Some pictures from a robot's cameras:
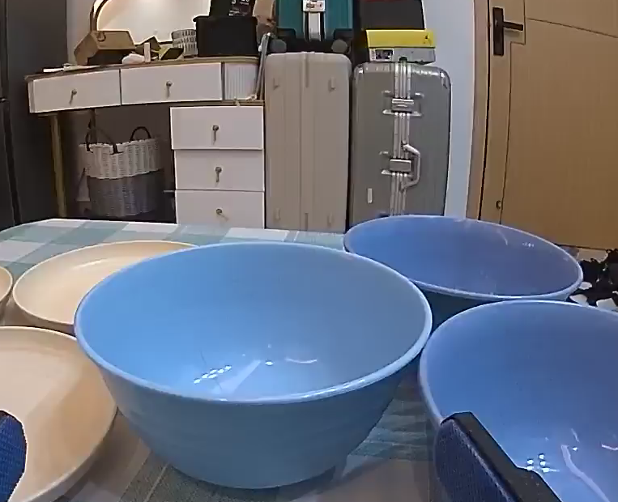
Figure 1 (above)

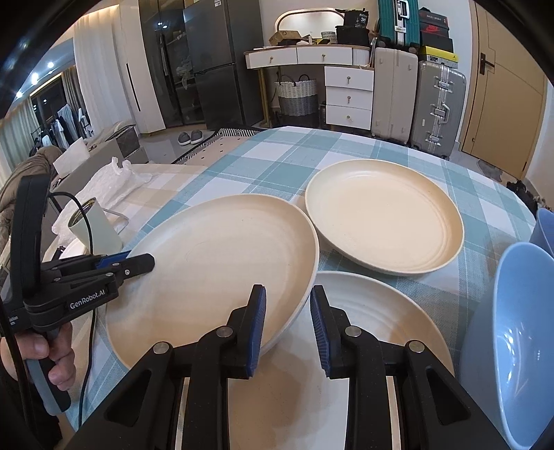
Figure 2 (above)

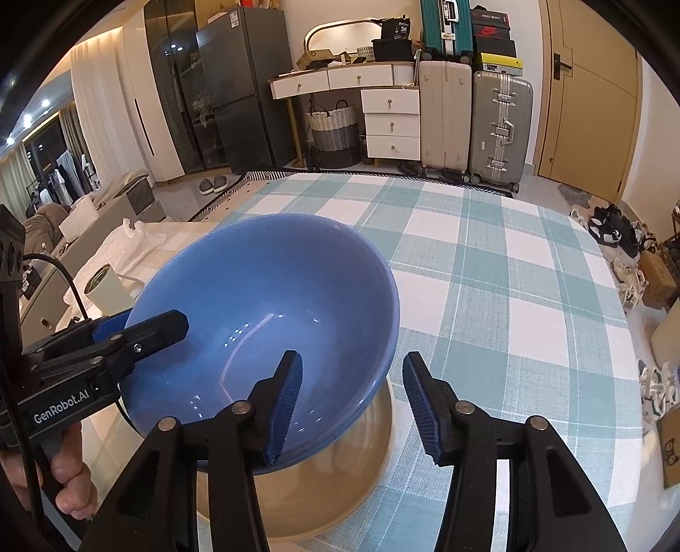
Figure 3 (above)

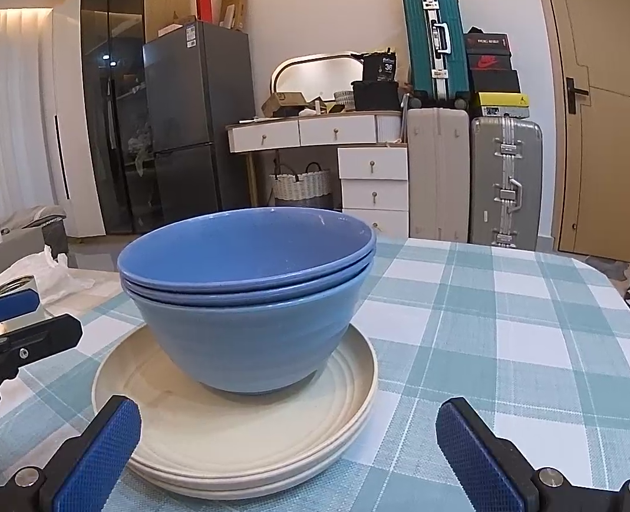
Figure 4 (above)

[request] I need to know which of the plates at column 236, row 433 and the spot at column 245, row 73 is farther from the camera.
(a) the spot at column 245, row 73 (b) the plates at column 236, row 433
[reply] a
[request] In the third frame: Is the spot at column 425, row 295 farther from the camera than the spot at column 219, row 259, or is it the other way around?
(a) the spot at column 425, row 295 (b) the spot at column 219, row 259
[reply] a
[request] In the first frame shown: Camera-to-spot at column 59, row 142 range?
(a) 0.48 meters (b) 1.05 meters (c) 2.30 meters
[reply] c
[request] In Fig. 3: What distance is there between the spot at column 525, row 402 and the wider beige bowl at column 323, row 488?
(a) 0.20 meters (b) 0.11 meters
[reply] a
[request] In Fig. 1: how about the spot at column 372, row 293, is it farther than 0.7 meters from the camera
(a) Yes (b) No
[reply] b
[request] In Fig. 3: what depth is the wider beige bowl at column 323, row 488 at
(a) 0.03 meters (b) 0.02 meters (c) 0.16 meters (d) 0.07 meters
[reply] c
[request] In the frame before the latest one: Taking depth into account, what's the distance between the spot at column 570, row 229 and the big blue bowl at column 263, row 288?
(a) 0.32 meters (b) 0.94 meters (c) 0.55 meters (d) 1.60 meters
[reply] c
